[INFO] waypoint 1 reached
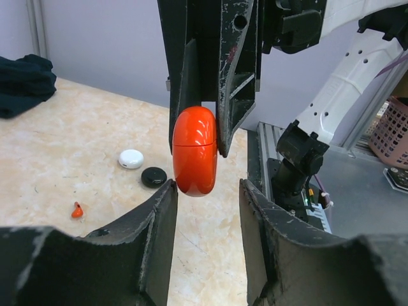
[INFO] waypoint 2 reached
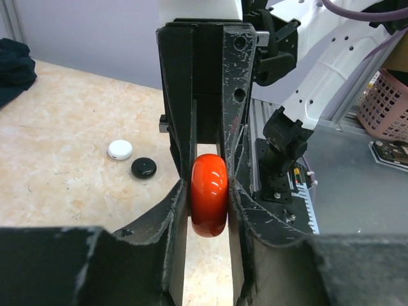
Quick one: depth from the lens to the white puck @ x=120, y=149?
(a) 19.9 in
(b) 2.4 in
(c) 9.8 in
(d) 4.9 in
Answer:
(a) 19.9 in
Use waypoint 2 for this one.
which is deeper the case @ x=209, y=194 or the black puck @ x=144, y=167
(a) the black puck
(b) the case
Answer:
(a) the black puck
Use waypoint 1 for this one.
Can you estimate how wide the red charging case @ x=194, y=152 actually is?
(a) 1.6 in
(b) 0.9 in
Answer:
(b) 0.9 in
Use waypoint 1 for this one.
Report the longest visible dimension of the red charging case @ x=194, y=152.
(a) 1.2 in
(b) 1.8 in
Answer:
(b) 1.8 in
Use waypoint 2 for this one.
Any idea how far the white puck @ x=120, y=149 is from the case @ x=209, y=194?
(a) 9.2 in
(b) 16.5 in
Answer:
(b) 16.5 in
